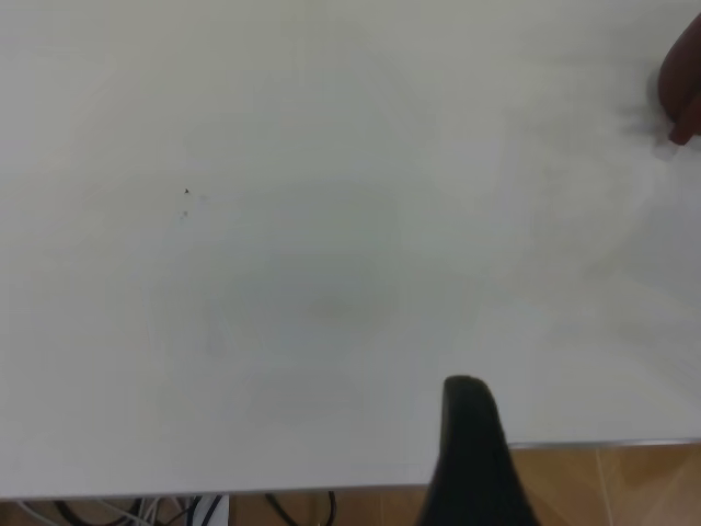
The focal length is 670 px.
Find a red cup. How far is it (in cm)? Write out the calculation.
Location: (685, 82)
Edge pixels: (679, 38), (679, 144)
Size in pixels = 144 - 38 = 106 px
Physical size ≈ 8.1 cm
Depth = focal length * physical size / size in pixels = 670 * 8.1 / 106 = 51.2 cm
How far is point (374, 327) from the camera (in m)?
0.500
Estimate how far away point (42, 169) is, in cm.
55.0
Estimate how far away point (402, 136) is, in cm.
56.0
